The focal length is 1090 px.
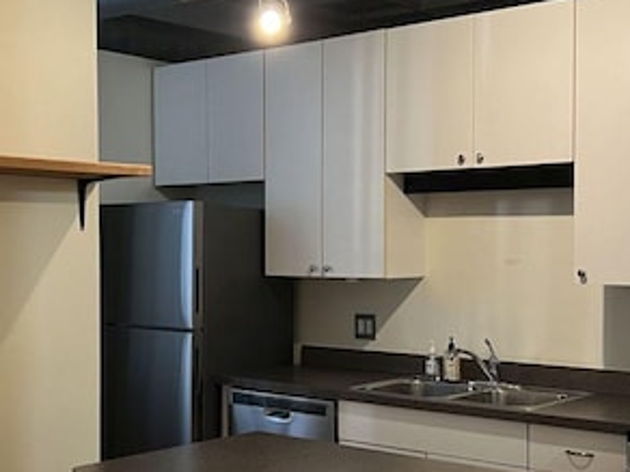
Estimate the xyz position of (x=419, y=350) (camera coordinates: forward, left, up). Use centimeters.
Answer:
(475, -45, -50)

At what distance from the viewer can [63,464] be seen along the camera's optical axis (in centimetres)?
369

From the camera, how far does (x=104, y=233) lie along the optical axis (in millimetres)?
4855

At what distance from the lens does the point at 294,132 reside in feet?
15.4

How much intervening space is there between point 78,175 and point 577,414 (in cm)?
183

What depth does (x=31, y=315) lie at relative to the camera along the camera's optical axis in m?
3.59

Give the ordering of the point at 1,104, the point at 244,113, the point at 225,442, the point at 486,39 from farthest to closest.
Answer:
1. the point at 244,113
2. the point at 486,39
3. the point at 1,104
4. the point at 225,442

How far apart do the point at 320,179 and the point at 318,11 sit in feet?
5.66

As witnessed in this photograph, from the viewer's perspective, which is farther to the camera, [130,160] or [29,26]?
[130,160]

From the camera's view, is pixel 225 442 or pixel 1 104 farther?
pixel 1 104

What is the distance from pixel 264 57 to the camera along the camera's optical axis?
4783mm

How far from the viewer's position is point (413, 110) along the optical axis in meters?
4.33

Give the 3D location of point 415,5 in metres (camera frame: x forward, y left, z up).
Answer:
(5.94, -0.54, 1.24)

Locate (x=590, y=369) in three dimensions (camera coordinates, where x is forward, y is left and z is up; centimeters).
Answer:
(423, -105, -51)

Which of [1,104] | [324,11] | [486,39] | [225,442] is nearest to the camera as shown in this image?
[225,442]

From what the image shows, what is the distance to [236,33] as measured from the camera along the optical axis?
19.6 feet

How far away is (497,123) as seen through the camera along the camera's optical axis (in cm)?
409

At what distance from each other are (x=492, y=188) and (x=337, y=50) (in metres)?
0.86

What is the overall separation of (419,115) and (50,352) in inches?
67.0

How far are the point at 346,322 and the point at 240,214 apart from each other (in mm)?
720

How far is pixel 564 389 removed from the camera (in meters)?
4.29

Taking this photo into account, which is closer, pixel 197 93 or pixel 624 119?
pixel 624 119

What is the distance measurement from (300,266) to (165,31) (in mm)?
1611
